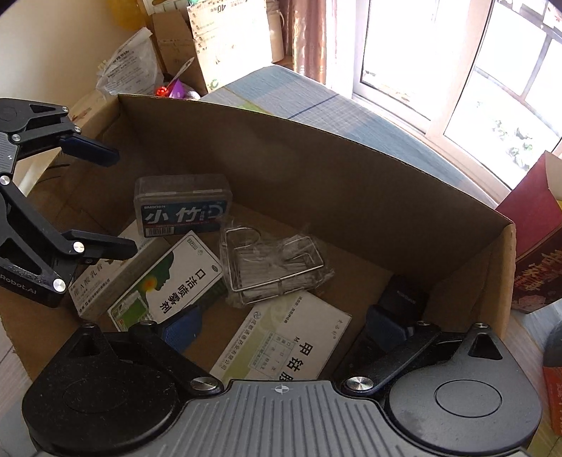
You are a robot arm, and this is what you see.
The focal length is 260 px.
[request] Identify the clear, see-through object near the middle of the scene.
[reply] It is a transparent plastic container.
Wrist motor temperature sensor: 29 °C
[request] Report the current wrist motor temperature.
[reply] 29 °C
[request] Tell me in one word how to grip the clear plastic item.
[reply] Gently
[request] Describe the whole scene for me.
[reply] An open brown cardboard box holds several small cartons, a clear plastic item and some dark objects. Black gripper parts reach in from the edges of the view. Behind the box are a blue-toned surface, other boxes and a bright window or glass door.
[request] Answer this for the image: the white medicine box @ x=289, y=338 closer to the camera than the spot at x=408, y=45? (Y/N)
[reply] Y
